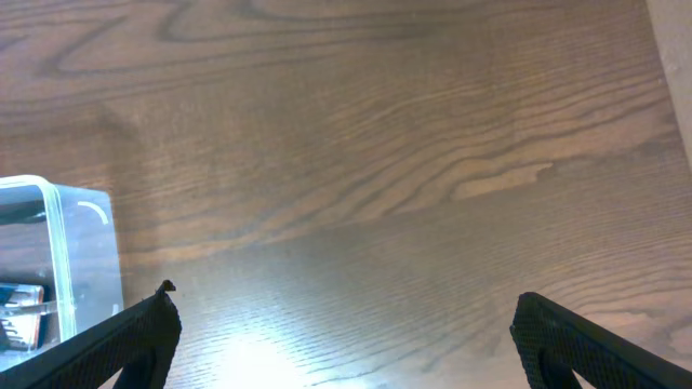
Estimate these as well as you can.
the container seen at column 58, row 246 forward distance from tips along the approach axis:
6.8 in
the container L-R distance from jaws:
9.4 in to the left
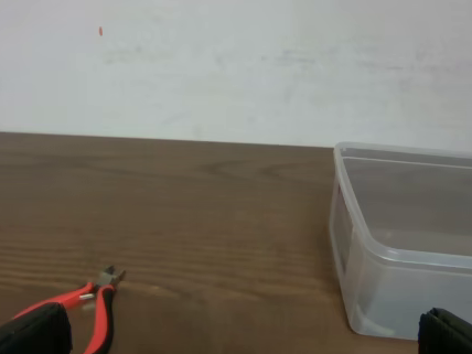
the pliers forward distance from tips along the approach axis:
6.9 in
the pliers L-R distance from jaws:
4.9 in to the left
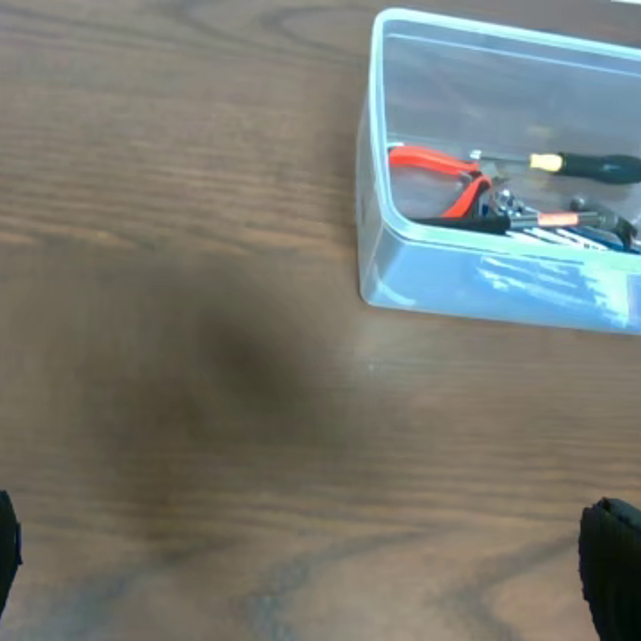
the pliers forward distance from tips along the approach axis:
14.7 in
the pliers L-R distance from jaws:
3.1 in to the right
